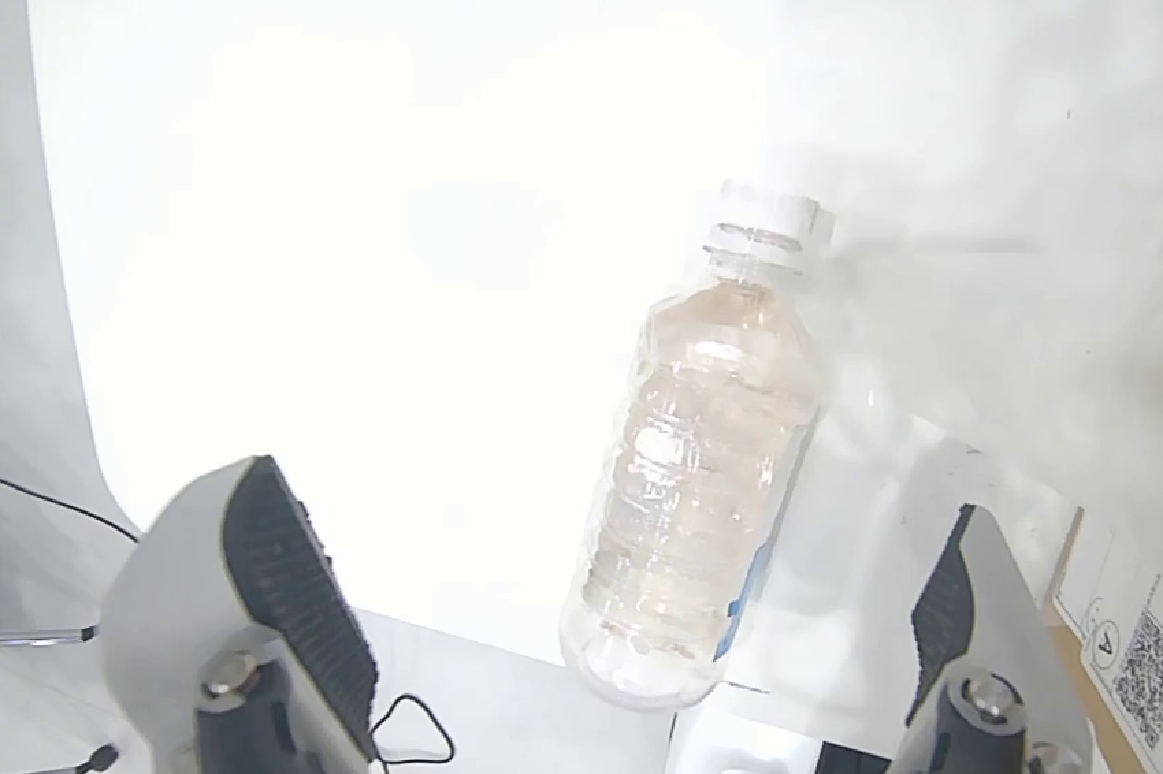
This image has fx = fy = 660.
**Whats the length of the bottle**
176 millimeters

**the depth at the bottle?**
195 millimeters

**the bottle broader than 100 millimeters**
no

